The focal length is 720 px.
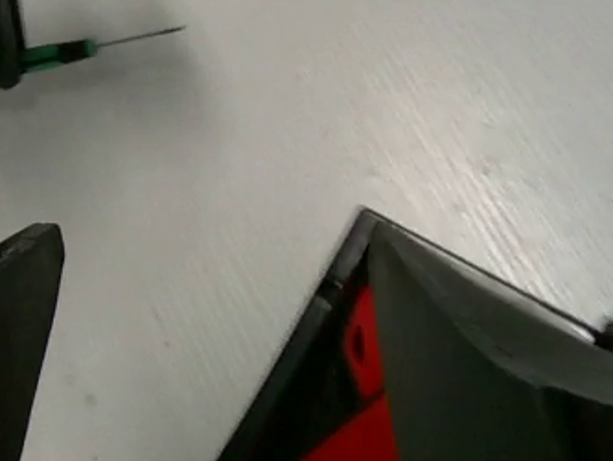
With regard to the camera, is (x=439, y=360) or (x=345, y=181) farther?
(x=345, y=181)

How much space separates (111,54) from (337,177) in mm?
151

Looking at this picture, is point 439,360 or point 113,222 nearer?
point 439,360

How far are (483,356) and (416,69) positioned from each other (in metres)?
0.303

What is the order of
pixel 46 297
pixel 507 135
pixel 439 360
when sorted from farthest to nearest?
pixel 507 135 → pixel 46 297 → pixel 439 360

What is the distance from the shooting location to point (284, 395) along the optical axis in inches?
10.71

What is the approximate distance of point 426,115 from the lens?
1.200 ft

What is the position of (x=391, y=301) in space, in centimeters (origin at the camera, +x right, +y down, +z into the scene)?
(1.5, 1.2, 13.3)

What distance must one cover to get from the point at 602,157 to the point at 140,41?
250 millimetres

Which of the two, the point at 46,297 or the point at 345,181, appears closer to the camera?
the point at 46,297

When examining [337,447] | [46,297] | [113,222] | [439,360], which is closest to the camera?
[439,360]

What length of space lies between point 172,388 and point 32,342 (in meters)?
0.240

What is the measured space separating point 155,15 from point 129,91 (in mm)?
48

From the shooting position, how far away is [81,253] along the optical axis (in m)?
0.380

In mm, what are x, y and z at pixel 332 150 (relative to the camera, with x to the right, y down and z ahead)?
(13, -41, 370)

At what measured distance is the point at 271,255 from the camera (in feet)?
1.195

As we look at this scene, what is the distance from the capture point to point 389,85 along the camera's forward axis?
14.63 inches

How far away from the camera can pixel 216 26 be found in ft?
1.292

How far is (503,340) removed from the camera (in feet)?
0.303

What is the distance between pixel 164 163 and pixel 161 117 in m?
0.027

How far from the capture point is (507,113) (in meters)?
0.360

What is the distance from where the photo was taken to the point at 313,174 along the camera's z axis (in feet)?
1.210

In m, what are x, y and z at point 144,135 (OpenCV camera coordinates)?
(-0.089, -0.052, 0.388)
